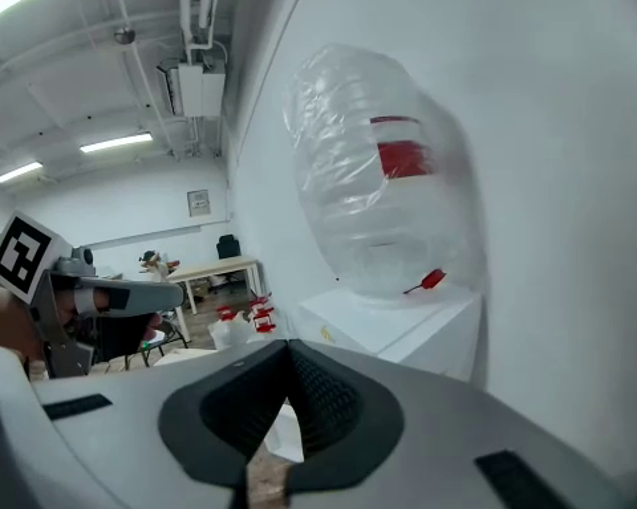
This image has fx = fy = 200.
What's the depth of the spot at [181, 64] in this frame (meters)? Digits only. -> 1.209
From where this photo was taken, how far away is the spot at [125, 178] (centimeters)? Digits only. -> 280.0
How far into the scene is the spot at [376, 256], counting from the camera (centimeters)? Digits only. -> 32.7
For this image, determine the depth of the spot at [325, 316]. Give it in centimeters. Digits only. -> 38.4
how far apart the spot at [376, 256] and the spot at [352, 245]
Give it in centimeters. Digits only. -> 4.3
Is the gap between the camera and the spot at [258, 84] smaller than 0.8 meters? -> No.
